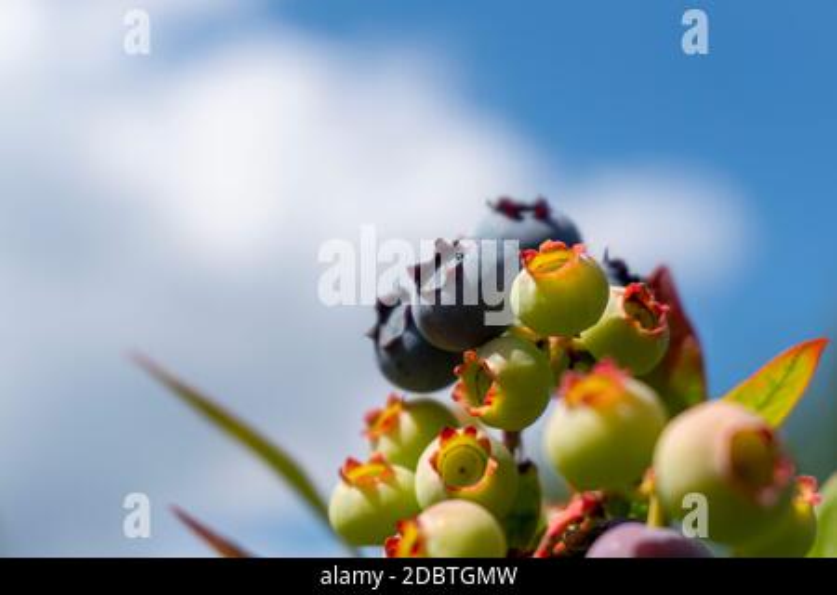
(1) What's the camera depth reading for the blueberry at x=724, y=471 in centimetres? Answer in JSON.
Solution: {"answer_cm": 17.3}
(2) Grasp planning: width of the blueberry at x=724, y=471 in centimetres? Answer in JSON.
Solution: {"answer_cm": 1.3}
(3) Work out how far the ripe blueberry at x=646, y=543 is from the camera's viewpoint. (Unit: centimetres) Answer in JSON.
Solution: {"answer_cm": 18.0}
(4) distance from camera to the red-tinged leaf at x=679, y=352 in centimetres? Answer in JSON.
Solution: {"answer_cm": 25.0}
